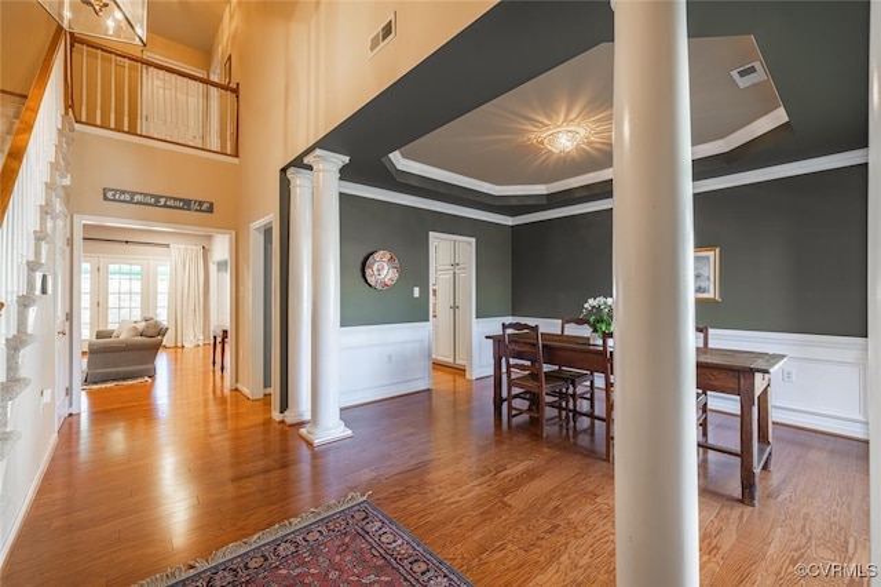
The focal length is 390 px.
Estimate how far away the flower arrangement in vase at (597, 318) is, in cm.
326.8
